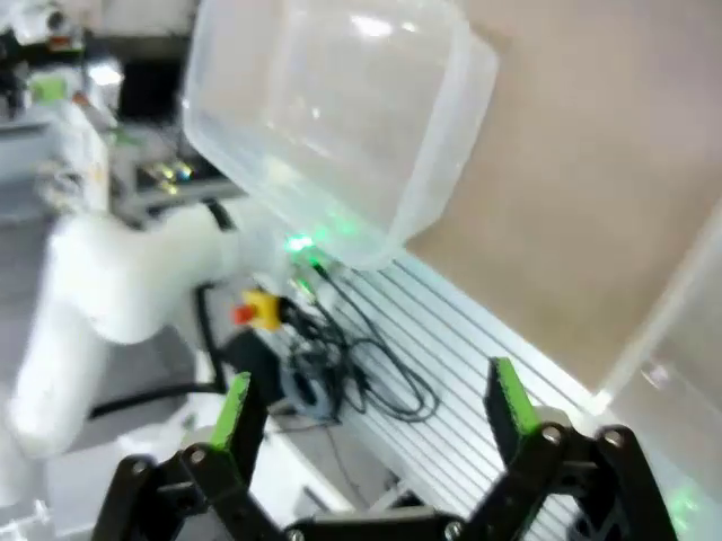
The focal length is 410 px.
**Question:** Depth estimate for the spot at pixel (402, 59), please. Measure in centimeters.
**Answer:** Roughly 34.1 cm from the viewpoint.

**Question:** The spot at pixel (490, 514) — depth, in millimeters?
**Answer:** The depth is 71 mm.

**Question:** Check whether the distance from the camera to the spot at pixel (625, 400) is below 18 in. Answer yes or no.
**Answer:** Yes

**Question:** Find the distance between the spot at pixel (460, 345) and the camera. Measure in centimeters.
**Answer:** That's 55.5 cm.

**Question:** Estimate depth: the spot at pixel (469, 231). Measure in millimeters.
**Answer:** Maybe 346 mm.

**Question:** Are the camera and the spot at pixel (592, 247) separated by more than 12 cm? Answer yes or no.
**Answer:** Yes

